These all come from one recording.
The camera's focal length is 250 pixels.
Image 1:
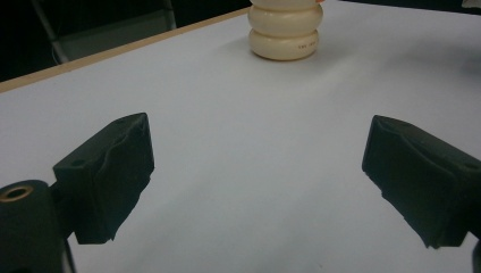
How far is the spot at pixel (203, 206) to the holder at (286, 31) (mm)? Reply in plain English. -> Approximately 250mm.
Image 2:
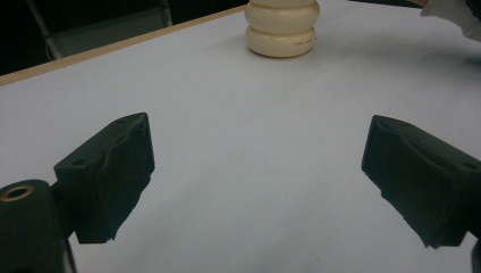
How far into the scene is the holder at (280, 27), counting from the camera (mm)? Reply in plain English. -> It's roughly 318mm from the lens.
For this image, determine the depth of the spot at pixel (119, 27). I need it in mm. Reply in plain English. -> Its depth is about 1630mm.
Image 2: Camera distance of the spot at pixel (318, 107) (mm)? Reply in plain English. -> 257mm.
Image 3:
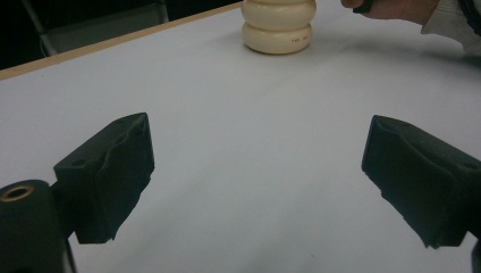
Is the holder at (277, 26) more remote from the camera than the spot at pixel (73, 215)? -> yes
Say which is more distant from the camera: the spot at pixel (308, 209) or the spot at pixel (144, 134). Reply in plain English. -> That's the spot at pixel (308, 209).
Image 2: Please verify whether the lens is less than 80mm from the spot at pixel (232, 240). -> no
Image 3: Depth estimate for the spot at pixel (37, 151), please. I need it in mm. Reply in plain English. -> The depth is 209mm.
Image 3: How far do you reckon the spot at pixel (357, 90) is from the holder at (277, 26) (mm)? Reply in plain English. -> Estimated: 130mm.
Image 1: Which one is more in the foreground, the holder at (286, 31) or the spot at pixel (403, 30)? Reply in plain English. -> The holder at (286, 31), by the look of it.
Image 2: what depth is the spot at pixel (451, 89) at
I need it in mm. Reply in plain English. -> About 281mm.
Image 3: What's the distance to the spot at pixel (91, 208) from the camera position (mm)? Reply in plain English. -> The camera is 65mm from the spot at pixel (91, 208).
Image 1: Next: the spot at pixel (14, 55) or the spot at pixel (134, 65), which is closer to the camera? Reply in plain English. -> The spot at pixel (134, 65).
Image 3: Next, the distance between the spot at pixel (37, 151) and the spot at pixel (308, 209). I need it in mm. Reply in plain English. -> Roughly 227mm in a straight line.
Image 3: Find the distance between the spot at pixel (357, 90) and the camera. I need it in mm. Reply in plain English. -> That's 277mm.
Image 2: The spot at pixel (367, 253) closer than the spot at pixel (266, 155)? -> yes
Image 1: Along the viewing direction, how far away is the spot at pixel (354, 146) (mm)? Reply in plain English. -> It's 214mm away.
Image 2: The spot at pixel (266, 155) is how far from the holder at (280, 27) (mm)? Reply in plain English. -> It comes to 195mm.
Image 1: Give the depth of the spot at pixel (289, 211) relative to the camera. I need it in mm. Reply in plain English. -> That's 167mm.
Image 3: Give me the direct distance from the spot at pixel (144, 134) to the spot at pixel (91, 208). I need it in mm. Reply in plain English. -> About 30mm, straight-line.
